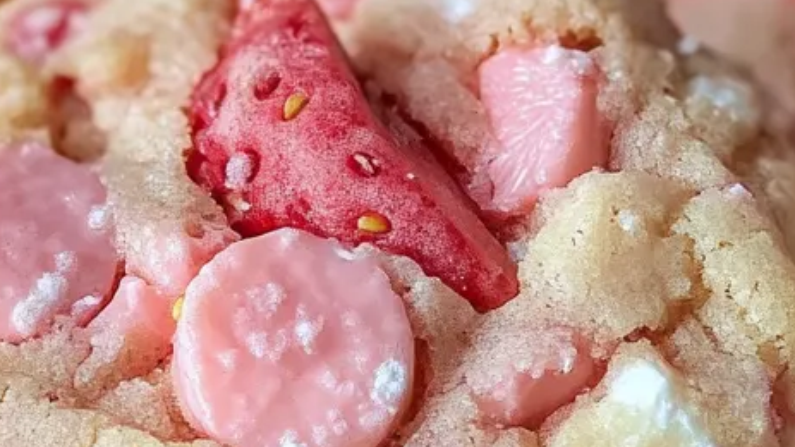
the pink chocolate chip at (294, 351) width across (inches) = 0.6
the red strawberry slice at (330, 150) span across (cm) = 1.1
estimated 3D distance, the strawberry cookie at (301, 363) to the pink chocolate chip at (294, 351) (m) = 0.001
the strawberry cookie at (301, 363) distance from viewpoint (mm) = 192
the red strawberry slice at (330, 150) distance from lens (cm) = 20.0
